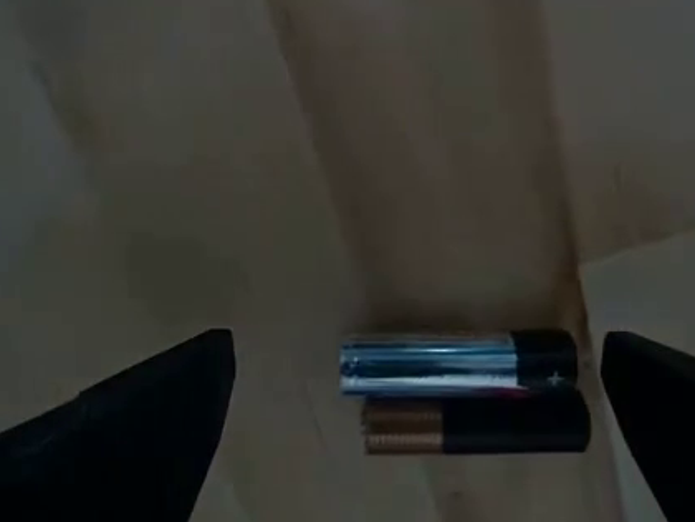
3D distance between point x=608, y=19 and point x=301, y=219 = 7.1 centimeters
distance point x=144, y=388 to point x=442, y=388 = 5.9 centimeters
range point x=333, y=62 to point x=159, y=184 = 4.3 centimeters
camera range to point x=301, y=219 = 11.2 centimeters
